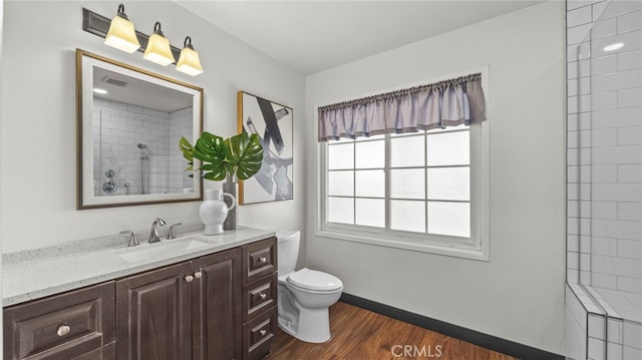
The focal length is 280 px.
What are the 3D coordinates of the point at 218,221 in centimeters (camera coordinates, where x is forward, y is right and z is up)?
(188, -68, -27)

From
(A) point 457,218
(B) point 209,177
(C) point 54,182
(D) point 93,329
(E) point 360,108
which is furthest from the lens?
(E) point 360,108

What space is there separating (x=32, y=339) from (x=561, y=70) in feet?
9.96

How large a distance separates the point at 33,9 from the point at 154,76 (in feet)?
1.88

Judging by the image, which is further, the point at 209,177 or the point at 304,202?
the point at 304,202

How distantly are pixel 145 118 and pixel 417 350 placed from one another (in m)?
2.45

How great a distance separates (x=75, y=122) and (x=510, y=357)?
309 cm

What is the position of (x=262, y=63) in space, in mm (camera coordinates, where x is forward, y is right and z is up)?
(2609, -538, 1067)

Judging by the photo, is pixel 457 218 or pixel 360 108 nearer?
pixel 457 218

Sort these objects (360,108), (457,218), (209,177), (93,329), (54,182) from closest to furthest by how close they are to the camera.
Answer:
(93,329)
(54,182)
(209,177)
(457,218)
(360,108)

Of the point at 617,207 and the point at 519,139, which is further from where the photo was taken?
the point at 519,139

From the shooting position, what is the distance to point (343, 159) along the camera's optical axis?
294cm

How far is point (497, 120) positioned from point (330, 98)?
1523 mm

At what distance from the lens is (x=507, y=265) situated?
205 centimetres

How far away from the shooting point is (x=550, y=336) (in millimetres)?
1903

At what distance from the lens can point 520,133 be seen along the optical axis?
2016 millimetres

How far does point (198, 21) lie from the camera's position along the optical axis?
2.08 meters

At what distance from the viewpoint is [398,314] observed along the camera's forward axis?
97.4 inches

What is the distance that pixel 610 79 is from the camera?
157 centimetres

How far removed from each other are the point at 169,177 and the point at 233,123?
2.24 feet

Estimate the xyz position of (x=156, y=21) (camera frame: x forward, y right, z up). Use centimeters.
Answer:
(183, -105, 102)

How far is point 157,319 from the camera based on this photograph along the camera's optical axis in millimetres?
1335

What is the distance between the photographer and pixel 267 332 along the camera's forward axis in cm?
191
